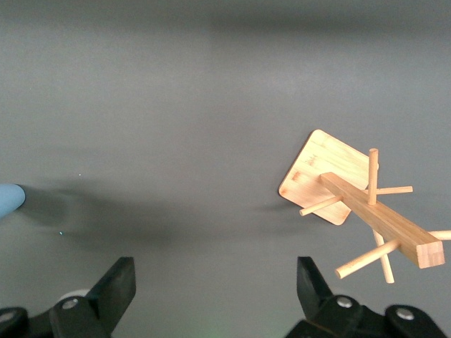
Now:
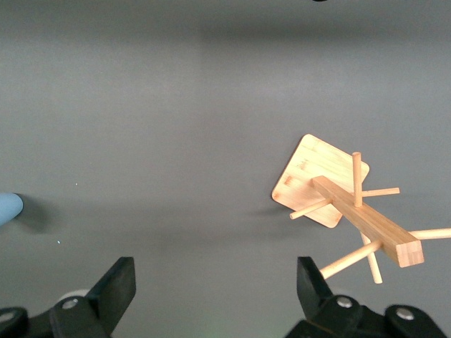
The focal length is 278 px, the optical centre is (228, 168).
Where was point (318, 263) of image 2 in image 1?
[323, 260]
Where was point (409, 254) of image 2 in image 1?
[429, 255]
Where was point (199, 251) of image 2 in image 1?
[203, 246]
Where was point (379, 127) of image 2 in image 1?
[390, 124]
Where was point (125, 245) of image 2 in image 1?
[128, 238]
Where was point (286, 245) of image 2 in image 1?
[292, 241]
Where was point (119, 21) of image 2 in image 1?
[127, 7]
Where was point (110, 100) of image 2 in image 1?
[116, 90]
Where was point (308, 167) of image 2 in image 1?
[317, 163]
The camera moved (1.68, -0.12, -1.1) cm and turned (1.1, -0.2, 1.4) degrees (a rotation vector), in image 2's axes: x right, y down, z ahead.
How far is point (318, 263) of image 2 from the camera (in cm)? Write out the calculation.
Same point in image 1: (323, 260)
Lens distortion: small
Corrected for the turn = (323, 260) rotated by (-1.1, 0.2, -1.4) degrees = (327, 264)
Disparity in x = 327 - 318 = 9 px, too small to triangulate
Depth ≈ 63.6 cm
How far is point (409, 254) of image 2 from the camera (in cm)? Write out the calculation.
Same point in image 1: (429, 255)
Lens distortion: small
Corrected for the turn = (429, 255) rotated by (-1.1, 0.2, -1.4) degrees = (434, 256)
Disparity in x = 434 - 409 = 25 px
Pixels from centre = 434 - 228 = 206 px
Depth = (focal length * move right - pixels from centre * move ahead) / disparity = (278 * 1.68 - 206 * (-1.1)) / 25 = (467.04 - (-226.6)) / 25 = 693.64 / 25 = 27.7 cm
